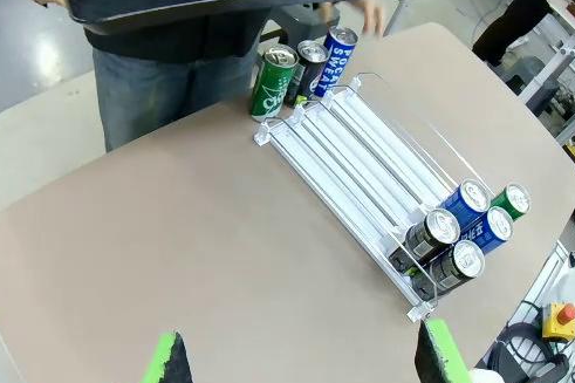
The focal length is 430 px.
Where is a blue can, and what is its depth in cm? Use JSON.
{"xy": [342, 40], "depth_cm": 64.6}
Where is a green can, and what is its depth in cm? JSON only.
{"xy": [279, 57], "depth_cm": 59.5}
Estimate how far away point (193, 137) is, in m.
0.646
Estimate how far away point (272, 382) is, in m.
0.510
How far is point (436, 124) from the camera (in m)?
0.801
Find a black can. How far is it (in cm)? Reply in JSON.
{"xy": [438, 230], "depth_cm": 52.1}
